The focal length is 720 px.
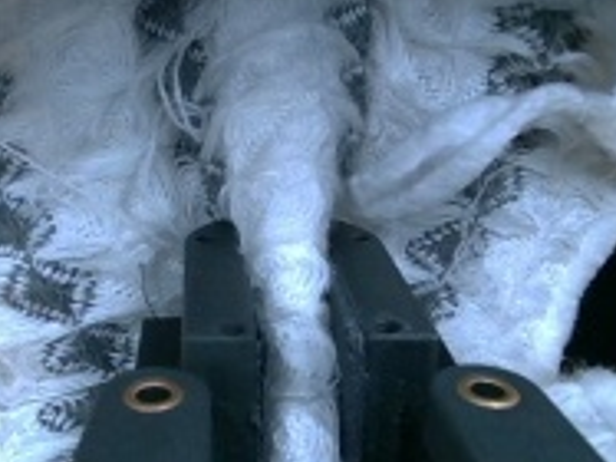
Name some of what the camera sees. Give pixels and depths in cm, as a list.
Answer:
- white patterned cloth [294, 163]: 8.9 cm

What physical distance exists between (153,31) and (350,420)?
2.14 inches

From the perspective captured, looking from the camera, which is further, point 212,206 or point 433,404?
point 212,206

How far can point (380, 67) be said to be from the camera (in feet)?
0.317

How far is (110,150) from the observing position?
0.292ft

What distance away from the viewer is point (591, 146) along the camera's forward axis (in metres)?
0.099

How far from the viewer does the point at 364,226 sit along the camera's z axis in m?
0.098

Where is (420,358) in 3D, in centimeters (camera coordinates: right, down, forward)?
(1.1, 1.3, 7.3)

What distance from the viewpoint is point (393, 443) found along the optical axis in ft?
0.246

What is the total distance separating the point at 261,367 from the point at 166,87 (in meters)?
0.038

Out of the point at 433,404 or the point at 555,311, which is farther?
the point at 555,311

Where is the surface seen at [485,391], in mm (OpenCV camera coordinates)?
(17, 15, 71)

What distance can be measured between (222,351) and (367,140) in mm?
39

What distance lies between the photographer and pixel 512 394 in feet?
0.230

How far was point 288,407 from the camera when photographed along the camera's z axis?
3.09 inches

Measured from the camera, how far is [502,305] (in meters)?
0.098
